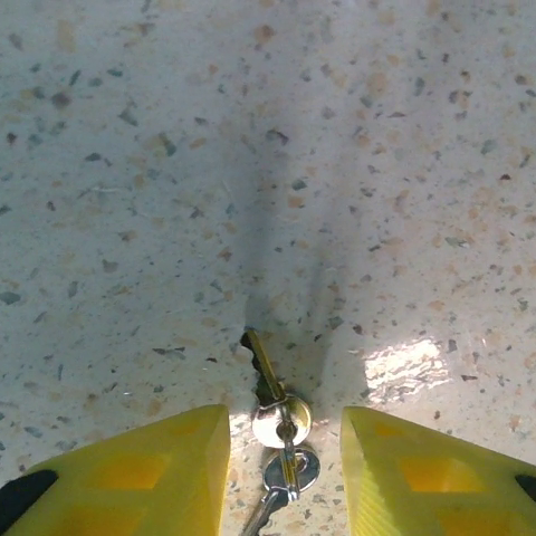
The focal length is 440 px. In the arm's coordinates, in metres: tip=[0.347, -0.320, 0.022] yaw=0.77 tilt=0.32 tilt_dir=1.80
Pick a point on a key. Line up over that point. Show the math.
Key: at (279, 414)
Going straight down, the gripper lands at: (279, 409)
Error right in the picture ~ 0.000 m
Error up in the picture ~ -0.001 m
Picture right, in the arm's axes = (cos(yaw), sin(yaw)) = (cos(0.77), sin(0.77)) = (0.718, 0.696)
Picture up, in the arm's axes = (-sin(yaw), cos(yaw)) = (-0.696, 0.718)
Move = error right * picture right + error up * picture up = 0.000 * (0.718, 0.696) + (-0.001) * (-0.696, 0.718) = (0.001, -0.001) m
New position = tip + move = (0.347, -0.320) + (0.001, -0.001) = (0.348, -0.321) m
Distance to move = sqrt(0.001**2 + (-0.001)**2) = 0.001 m
Already lined up (within 0.02 m)? 0.001 < 0.02, so yes
